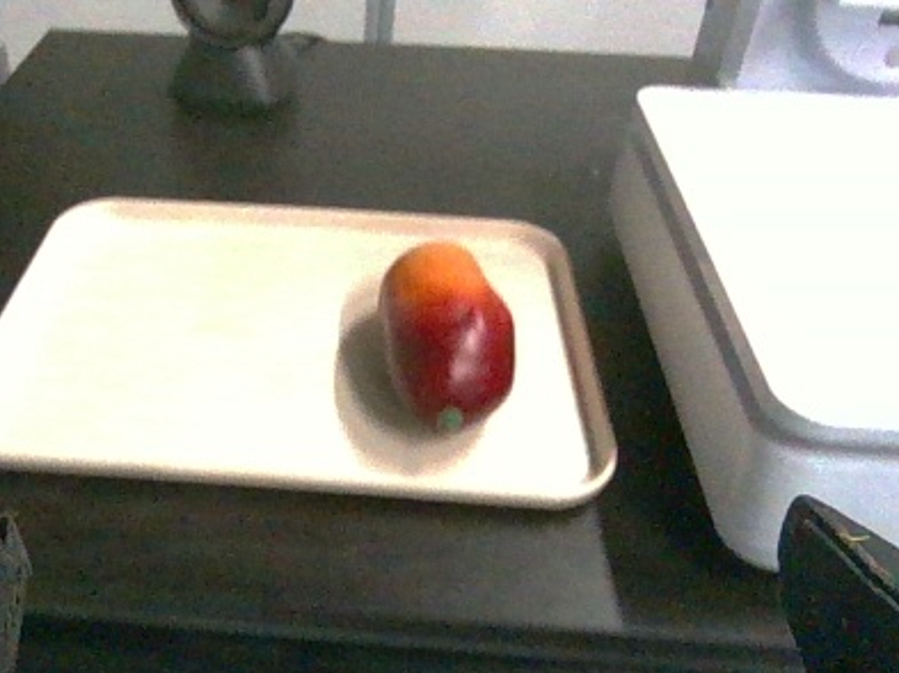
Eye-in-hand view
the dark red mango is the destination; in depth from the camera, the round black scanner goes closer
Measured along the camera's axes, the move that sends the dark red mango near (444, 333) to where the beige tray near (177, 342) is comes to 128 millimetres to the left, 4 millimetres down and 74 millimetres forward.
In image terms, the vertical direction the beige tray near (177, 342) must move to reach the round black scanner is up.
